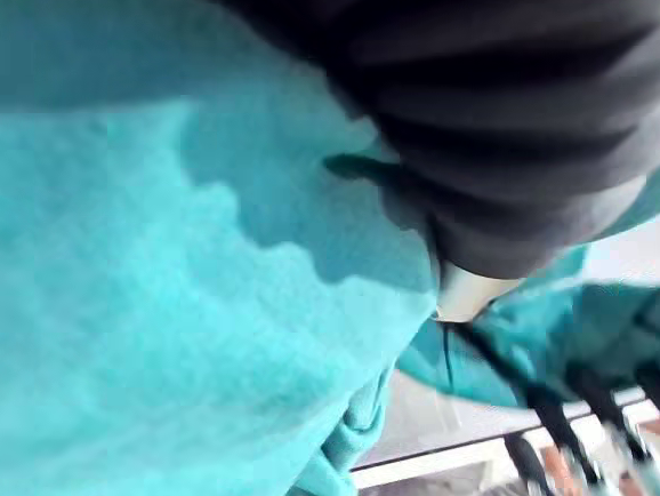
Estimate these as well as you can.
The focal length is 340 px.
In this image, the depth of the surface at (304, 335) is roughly 7.3 centimetres.
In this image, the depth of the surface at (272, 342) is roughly 7.0 centimetres.
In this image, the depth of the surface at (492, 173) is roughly 6.4 centimetres.
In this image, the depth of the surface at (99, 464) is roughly 6.2 centimetres.
